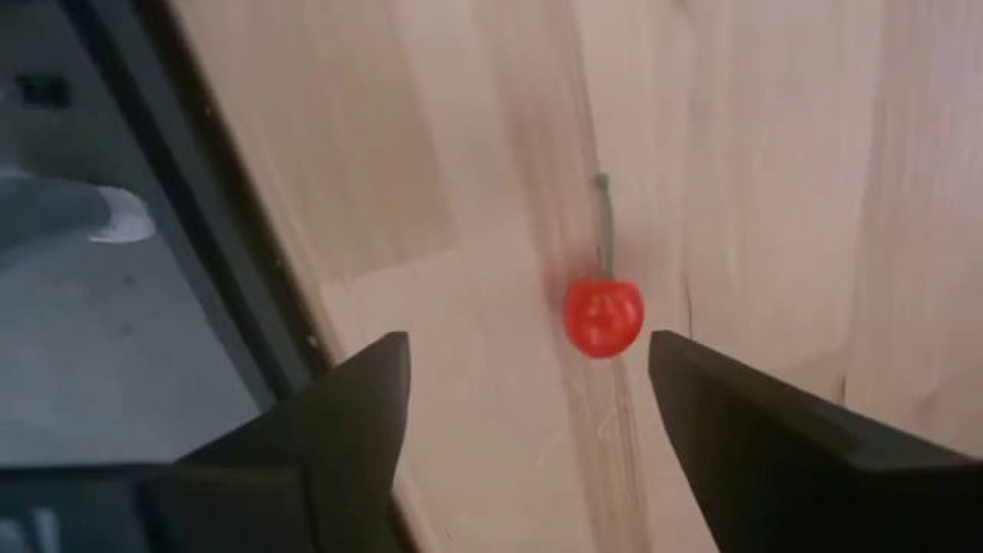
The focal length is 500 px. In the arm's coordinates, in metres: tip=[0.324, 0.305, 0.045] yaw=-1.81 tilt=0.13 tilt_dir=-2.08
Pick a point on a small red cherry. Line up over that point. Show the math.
Small red cherry: pixel (604, 317)
Going straight down, the gripper lands at: (500, 264)
Error right in the picture ≈ 0.031 m
Error up in the picture ≈ -0.014 m
Picture right, in the arm's axes = (cos(yaw), sin(yaw)) = (cos(-1.81), sin(-1.81)) = (-0.237, -0.972)
Picture up, in the arm's axes = (-sin(yaw), cos(yaw)) = (0.972, -0.237)
Move = error right * picture right + error up * picture up = 0.031 * (-0.237, -0.972) + (-0.014) * (0.972, -0.237) = (-0.021, -0.027) m
New position = tip + move = (0.324, 0.305) + (-0.021, -0.027) = (0.303, 0.278) m
Distance to move = sqrt((-0.021)^2 + (-0.027)^2) = 0.034 m
Lined up already (within 0.02 m)? 0.034 >= 0.02, so no
